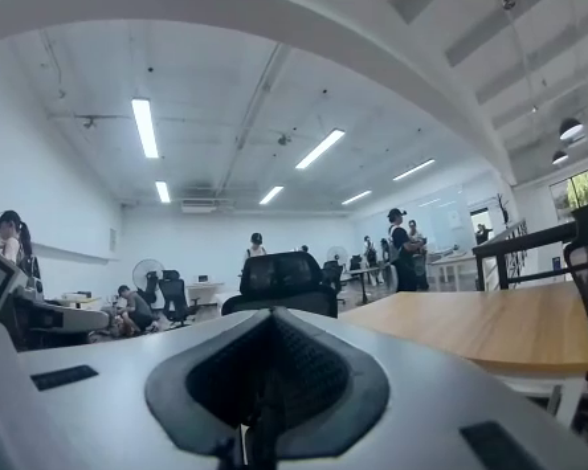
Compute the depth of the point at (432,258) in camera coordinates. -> 442 cm
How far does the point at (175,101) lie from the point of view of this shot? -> 222 cm
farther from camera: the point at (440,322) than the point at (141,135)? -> No
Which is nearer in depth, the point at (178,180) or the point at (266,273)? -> The point at (266,273)
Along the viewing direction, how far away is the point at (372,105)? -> 330 cm
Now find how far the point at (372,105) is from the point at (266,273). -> 393 cm
